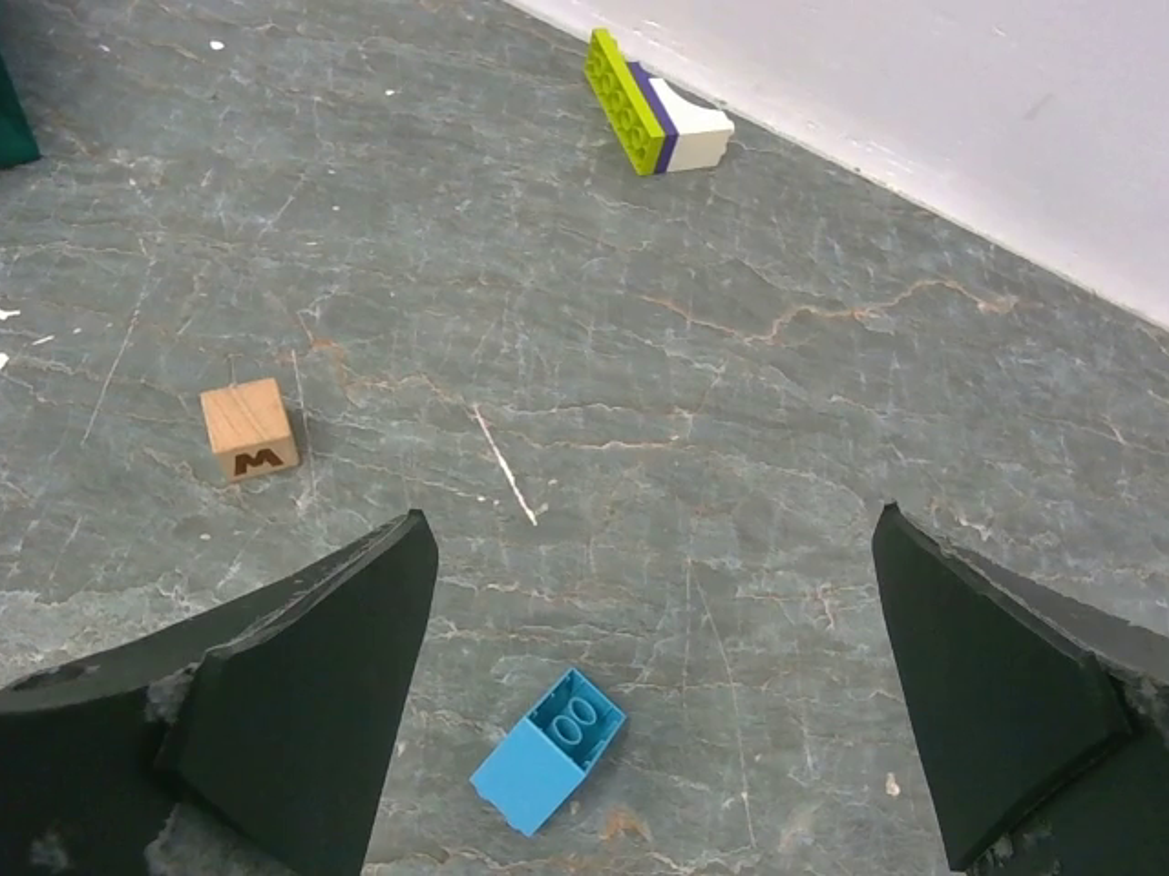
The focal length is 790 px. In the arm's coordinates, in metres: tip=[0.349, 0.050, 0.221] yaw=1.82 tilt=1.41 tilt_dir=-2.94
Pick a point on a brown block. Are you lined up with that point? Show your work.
Brown block: pixel (242, 411)
Spot straight below the gripper: (533, 710)
Offset right in the image ≈ -0.130 m
Offset up in the image ≈ 0.114 m
Image right, in the arm's axes = (cos(yaw), sin(yaw)) = (cos(1.82), sin(1.82)) = (-0.247, 0.969)
Image up, in the arm's axes = (-sin(yaw), cos(yaw)) = (-0.969, -0.247)
Move = offset right * image right + offset up * image up = -0.130 * (-0.247, 0.969) + 0.114 * (-0.969, -0.247) = (-0.078, -0.154) m
New position = tip + move = (0.349, 0.050) + (-0.078, -0.154) = (0.271, -0.104) m
Length of the move = sqrt((-0.078)^2 + (-0.154)^2) = 0.173 m
Lined up (within 0.02 m)? 0.173 >= 0.02, so no
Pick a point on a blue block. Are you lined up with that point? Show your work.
Blue block: pixel (537, 765)
Spot straight below the gripper: (533, 710)
Offset right in the image ≈ 0.002 m
Offset up in the image ≈ -0.020 m
Image right, in the arm's axes = (cos(yaw), sin(yaw)) = (cos(1.82), sin(1.82)) = (-0.247, 0.969)
Image up, in the arm's axes = (-sin(yaw), cos(yaw)) = (-0.969, -0.247)
Move = offset right * image right + offset up * image up = 0.002 * (-0.247, 0.969) + (-0.020) * (-0.969, -0.247) = (0.019, 0.007) m
New position = tip + move = (0.349, 0.050) + (0.019, 0.007) = (0.368, 0.057) m
Length of the move = sqrt(0.019^2 + 0.007^2) = 0.02025 m
Lined up (within 0.02 m)? 0.02025 >= 0.02, so no
